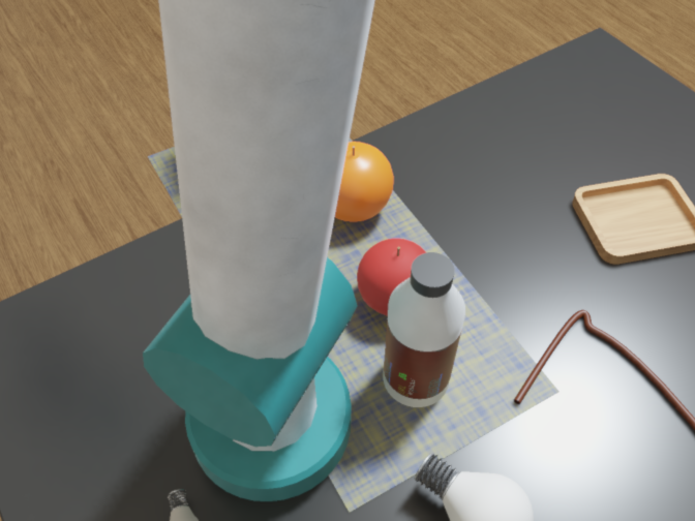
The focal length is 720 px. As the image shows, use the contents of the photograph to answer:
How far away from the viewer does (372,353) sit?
63.1 centimetres

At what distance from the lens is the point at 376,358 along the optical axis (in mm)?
628

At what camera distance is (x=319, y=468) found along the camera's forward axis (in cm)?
53.5

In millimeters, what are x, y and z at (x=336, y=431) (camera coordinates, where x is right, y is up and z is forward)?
(-8, -131, 549)

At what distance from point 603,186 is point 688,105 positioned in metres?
0.193

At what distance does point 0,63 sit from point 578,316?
1783 mm

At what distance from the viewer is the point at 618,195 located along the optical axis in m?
0.741

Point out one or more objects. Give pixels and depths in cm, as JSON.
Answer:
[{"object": "tray", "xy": [640, 218], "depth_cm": 72.2}, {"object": "bottle", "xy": [423, 332], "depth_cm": 51.1}, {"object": "bulb", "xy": [475, 493], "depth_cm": 50.2}]

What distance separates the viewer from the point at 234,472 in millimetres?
530

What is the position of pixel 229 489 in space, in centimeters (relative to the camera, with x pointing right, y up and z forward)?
(-9.0, -17.4, 54.5)

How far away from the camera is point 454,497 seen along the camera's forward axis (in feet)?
1.677

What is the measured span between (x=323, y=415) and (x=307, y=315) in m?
0.171

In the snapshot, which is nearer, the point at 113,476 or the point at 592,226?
the point at 113,476

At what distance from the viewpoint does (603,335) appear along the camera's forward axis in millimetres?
635

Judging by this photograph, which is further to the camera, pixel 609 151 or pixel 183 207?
pixel 609 151

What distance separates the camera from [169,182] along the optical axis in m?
0.757

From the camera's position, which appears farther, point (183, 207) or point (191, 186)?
point (183, 207)

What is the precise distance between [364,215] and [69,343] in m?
0.294
